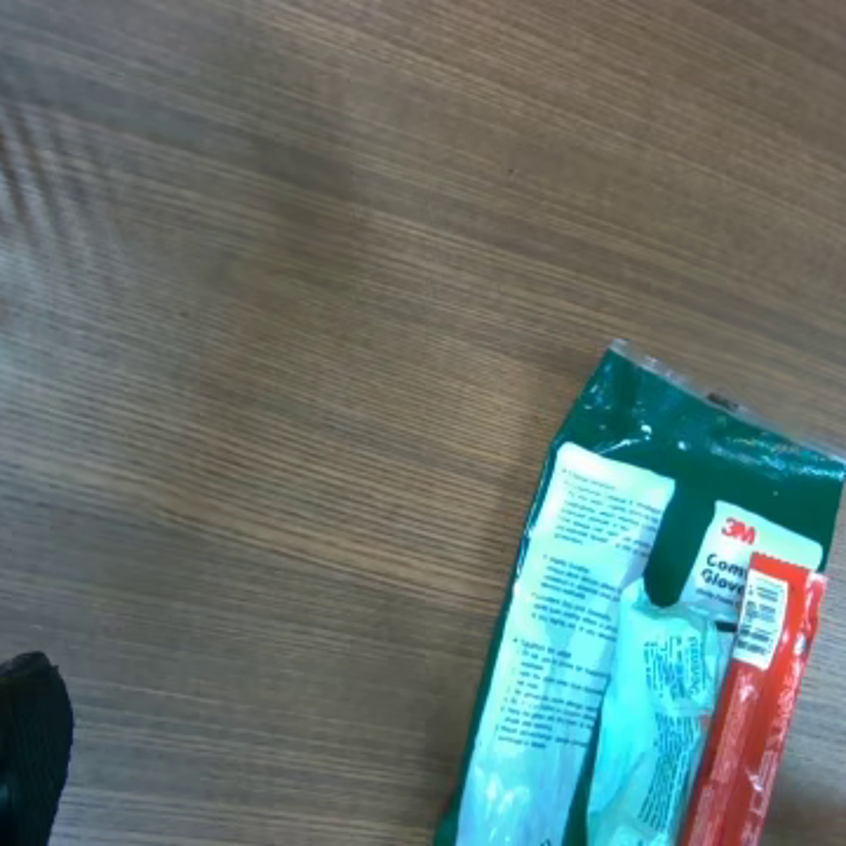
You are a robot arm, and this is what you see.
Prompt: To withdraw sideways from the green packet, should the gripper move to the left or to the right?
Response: Left.

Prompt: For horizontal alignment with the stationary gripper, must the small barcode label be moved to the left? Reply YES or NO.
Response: YES.

